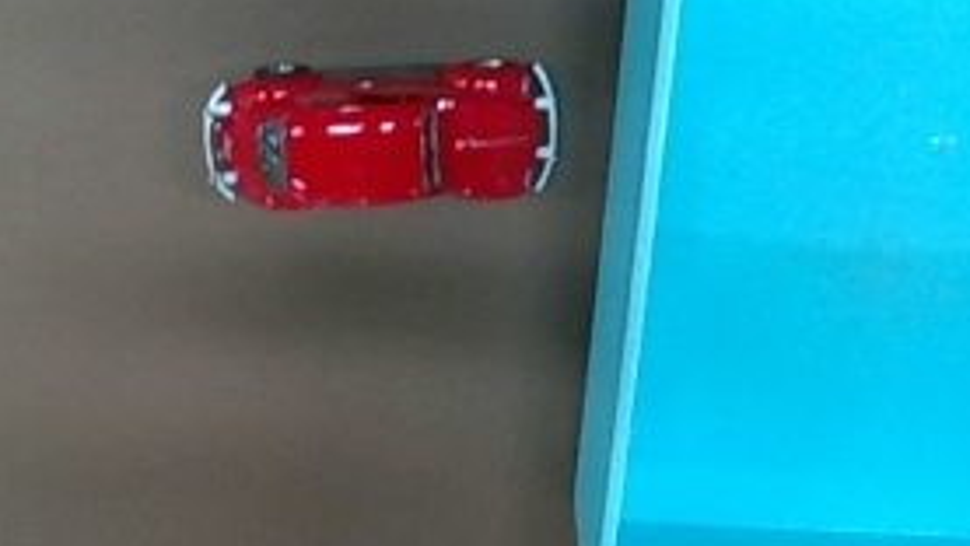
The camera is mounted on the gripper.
> Measure longest side of the toy. [m]
0.118
> the toy, width
[m]
0.044
> Estimate the true distance between the box @ (x=950, y=250) and the toy @ (x=376, y=141). [m]
0.210
